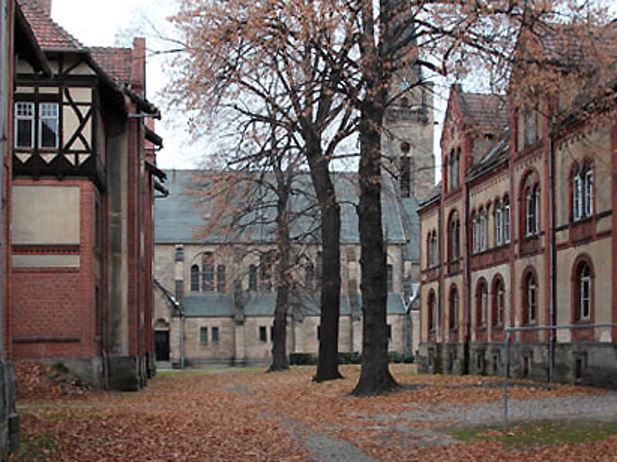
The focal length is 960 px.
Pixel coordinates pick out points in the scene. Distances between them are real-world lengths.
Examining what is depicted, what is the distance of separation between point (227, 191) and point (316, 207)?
4581 mm

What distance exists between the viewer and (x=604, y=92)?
61.9 feet

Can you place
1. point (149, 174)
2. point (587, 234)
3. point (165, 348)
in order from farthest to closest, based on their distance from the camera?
point (165, 348) → point (149, 174) → point (587, 234)

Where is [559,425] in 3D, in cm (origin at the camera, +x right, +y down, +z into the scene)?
(426, 330, 1631)

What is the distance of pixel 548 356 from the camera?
3093cm

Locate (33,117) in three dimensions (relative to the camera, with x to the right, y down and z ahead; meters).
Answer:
(-7.40, -3.05, 25.98)

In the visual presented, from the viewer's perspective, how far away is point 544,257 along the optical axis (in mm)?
31798

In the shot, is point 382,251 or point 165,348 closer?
point 382,251

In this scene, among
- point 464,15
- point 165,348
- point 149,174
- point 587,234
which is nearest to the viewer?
point 464,15

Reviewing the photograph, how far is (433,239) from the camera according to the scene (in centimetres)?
4709

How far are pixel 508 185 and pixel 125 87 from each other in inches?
582

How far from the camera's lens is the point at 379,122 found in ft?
71.8

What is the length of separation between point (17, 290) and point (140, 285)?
831 cm

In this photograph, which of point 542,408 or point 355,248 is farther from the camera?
point 355,248

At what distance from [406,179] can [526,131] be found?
27.5ft

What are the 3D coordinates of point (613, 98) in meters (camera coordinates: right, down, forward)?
(6.16, -2.69, 19.43)

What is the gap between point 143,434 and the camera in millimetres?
15518

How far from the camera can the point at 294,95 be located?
21029 mm

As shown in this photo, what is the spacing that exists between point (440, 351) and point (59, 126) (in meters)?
23.3

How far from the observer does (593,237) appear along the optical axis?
2809 centimetres

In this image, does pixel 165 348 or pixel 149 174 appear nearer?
pixel 149 174

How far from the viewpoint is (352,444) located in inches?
569

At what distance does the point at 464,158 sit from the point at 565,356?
44.2 ft
